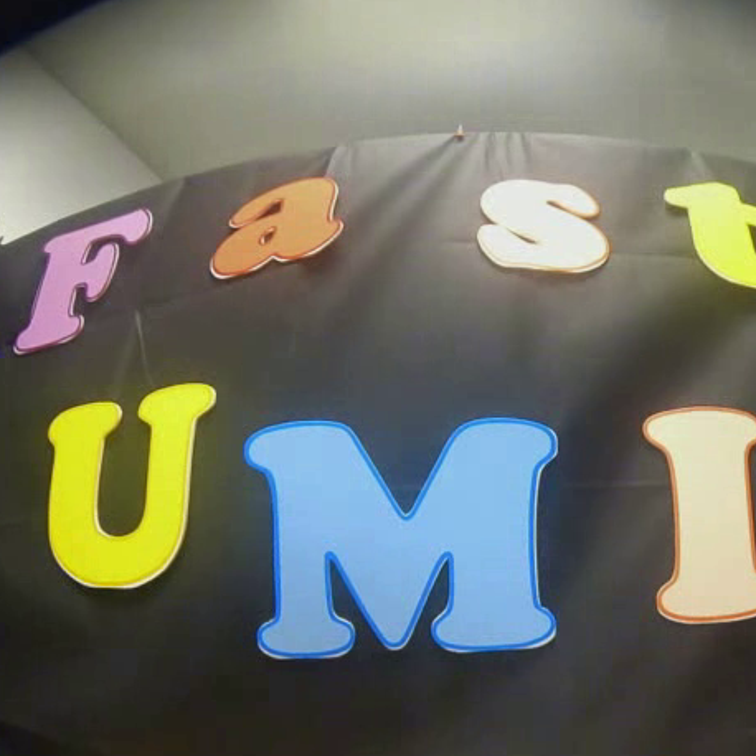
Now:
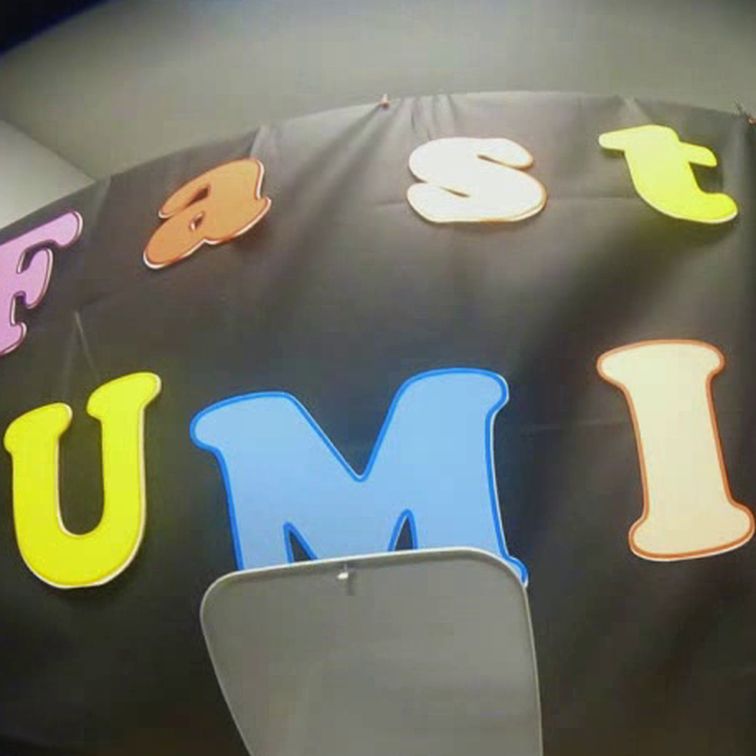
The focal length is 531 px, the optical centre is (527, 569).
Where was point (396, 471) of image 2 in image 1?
[442, 513]
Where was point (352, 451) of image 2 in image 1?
[401, 489]
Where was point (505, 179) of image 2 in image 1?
[572, 228]
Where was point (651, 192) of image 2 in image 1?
[709, 253]
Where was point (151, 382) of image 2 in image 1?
[206, 393]
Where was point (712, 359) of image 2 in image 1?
[752, 429]
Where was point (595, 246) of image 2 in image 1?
[651, 305]
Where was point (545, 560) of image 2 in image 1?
[574, 613]
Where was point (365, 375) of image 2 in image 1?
[420, 414]
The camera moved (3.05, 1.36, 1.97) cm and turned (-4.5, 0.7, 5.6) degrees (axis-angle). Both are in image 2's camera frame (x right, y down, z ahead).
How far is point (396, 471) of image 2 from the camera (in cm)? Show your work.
Same point in image 1: (442, 513)
Lens distortion: too large to triangulate
Estimated depth ≈ 52.8 cm
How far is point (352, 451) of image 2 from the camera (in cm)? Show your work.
Same point in image 1: (401, 489)
Lens distortion: too large to triangulate
Estimated depth ≈ 52.1 cm
